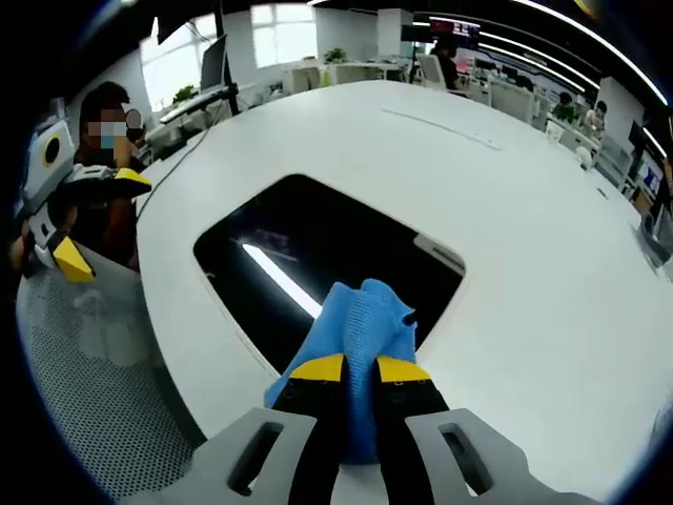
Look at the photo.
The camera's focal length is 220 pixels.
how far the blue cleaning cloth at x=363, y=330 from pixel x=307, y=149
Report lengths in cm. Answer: 30.0 centimeters.
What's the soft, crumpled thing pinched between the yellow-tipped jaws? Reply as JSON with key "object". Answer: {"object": "blue cloth"}
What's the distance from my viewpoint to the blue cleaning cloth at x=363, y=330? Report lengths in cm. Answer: 11.0 centimeters.
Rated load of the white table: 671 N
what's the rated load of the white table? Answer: 671 N
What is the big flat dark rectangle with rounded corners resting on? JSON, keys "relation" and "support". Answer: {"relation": "on", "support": "white table"}
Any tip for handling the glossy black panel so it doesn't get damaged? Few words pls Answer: Press lightly, avoid scratching the surface
